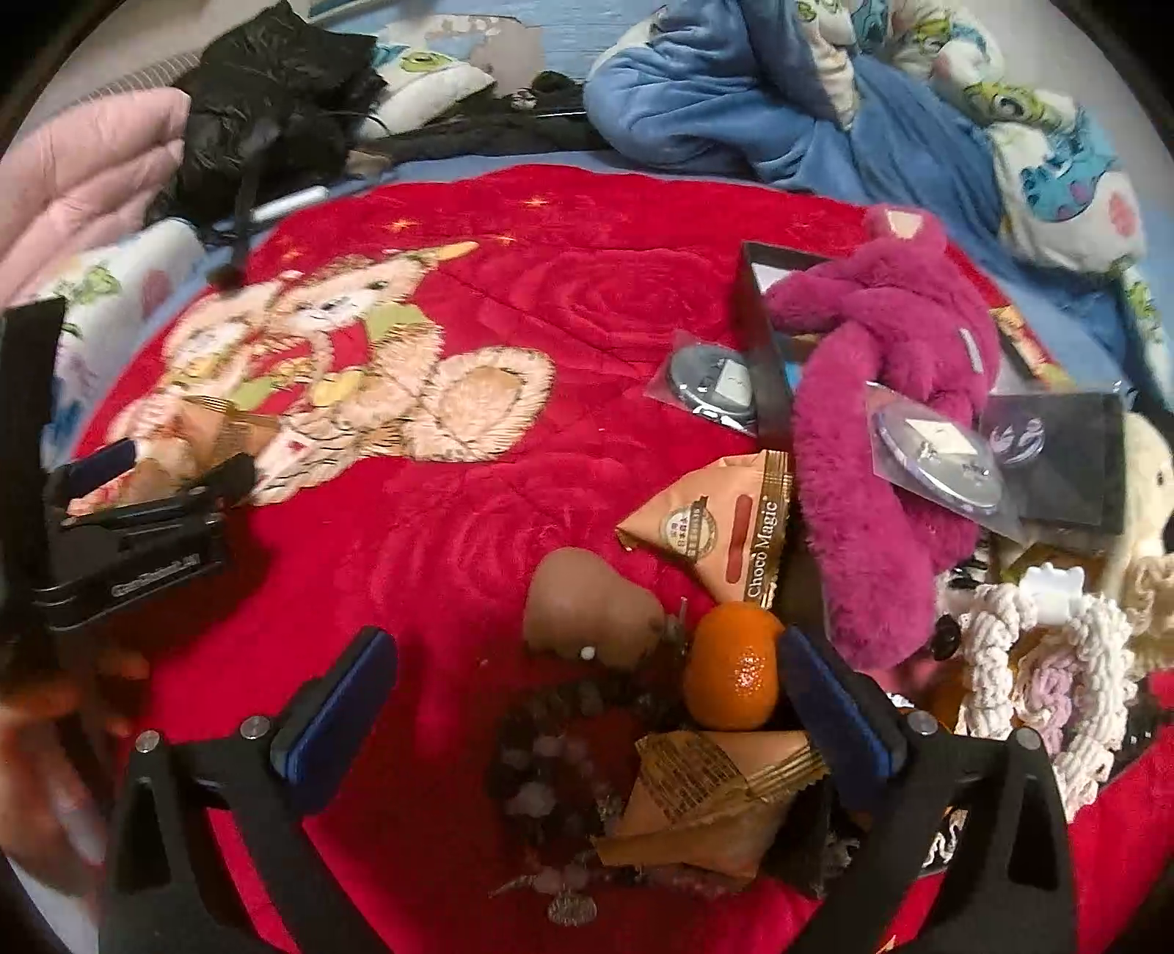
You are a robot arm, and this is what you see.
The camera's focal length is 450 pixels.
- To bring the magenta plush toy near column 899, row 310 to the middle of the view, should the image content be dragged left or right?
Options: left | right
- left
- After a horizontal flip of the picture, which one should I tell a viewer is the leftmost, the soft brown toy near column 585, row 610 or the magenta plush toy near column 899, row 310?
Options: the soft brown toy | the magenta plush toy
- the magenta plush toy
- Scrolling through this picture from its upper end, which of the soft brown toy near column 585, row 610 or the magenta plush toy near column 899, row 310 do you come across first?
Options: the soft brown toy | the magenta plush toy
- the magenta plush toy
